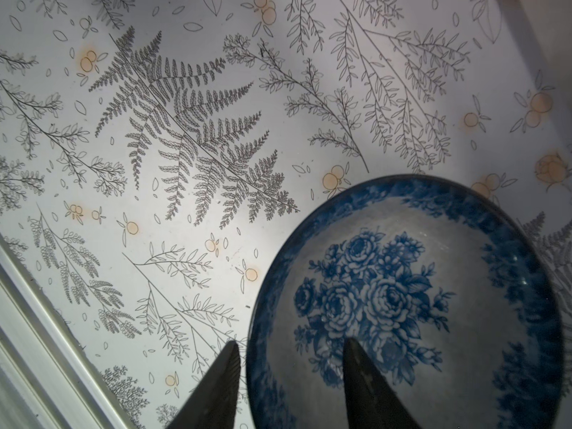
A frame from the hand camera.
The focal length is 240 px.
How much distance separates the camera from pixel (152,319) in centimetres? 17.3 centimeters
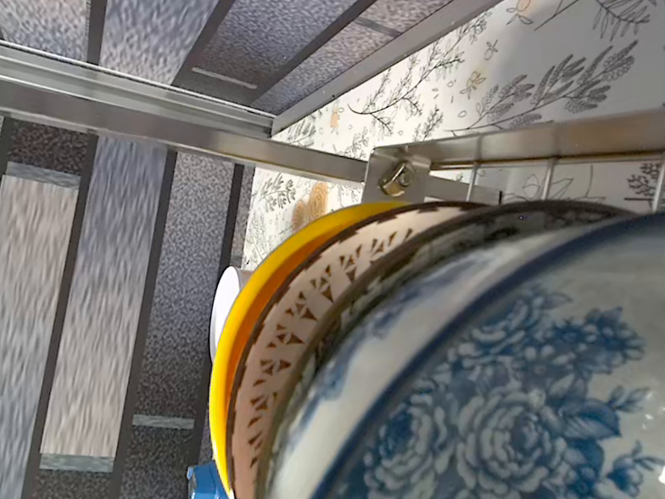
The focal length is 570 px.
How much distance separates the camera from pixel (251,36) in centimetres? 47.3 centimeters
